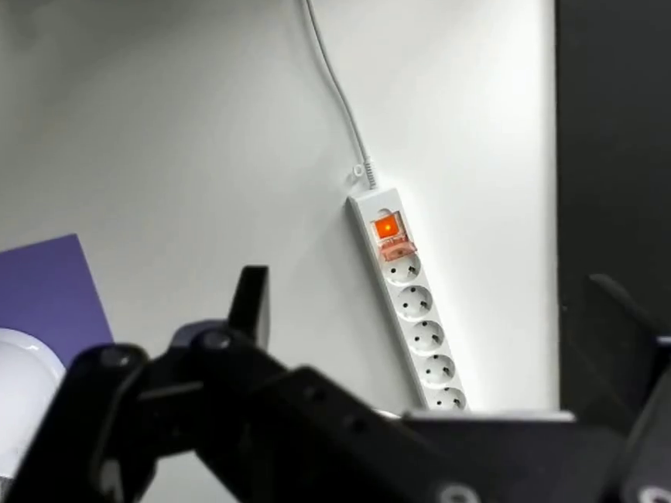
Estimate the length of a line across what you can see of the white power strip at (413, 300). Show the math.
Actual span: about 5.3 cm
Opposite edges: (387, 310), (431, 294)
Span in pixels = sqrt((431 - 387)^2 + (310 - 294)^2) = 47 px
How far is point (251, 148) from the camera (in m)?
0.577
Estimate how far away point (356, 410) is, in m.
0.088
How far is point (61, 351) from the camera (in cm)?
59.4
